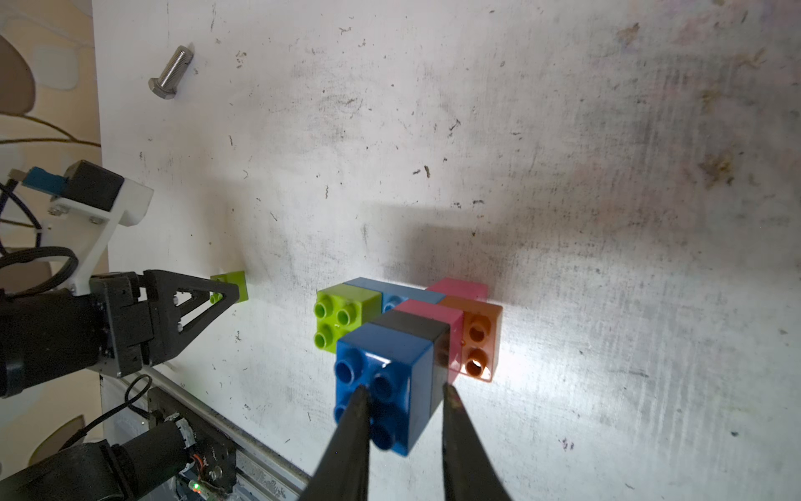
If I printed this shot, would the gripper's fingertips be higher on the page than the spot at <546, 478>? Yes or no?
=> Yes.
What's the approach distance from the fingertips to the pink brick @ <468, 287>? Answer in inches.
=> About 3.7 inches, forward only.
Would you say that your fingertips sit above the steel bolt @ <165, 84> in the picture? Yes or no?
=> No.
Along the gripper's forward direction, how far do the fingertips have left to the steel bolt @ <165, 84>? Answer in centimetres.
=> Something like 31.4 centimetres.
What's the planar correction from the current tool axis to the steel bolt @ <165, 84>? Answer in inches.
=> Go 11.5 inches to the left and 3.9 inches up.
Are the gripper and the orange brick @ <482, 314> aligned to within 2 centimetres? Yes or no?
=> no
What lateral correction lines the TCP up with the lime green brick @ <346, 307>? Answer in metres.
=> 0.037 metres to the left.
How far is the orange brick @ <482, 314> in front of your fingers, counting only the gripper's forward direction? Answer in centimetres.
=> 5.6 centimetres.
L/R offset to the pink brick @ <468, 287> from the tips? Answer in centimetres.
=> Maybe 4.0 centimetres to the right.
